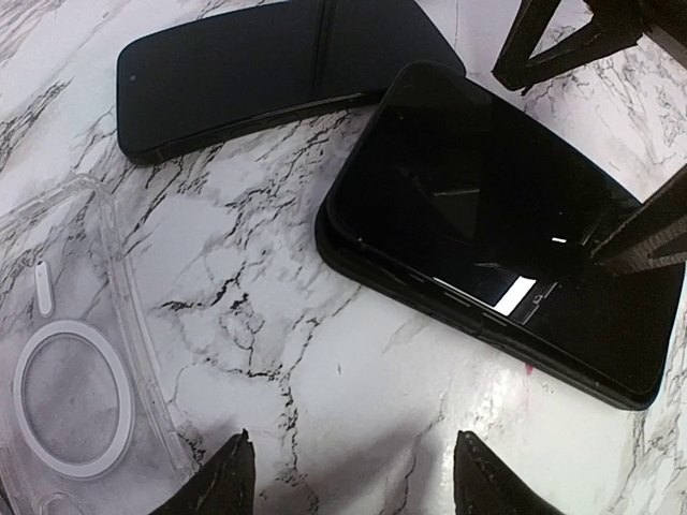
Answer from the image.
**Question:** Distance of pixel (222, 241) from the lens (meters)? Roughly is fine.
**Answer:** 0.11 m

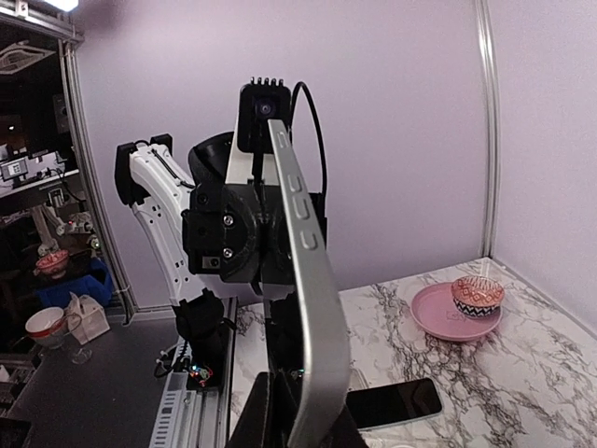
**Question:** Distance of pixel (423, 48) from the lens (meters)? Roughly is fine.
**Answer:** 0.67 m

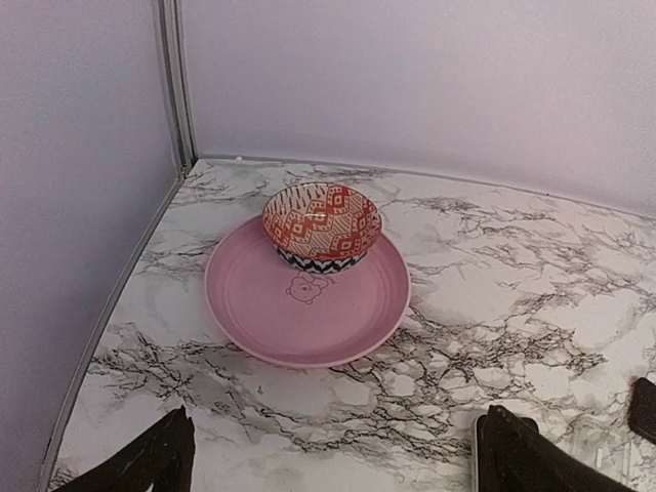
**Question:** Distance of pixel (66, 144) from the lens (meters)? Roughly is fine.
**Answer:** 0.27 m

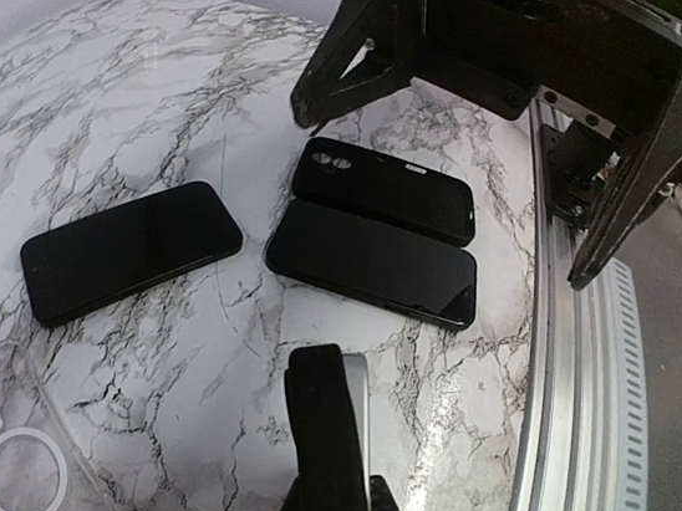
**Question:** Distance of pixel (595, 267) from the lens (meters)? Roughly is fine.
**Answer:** 0.09 m

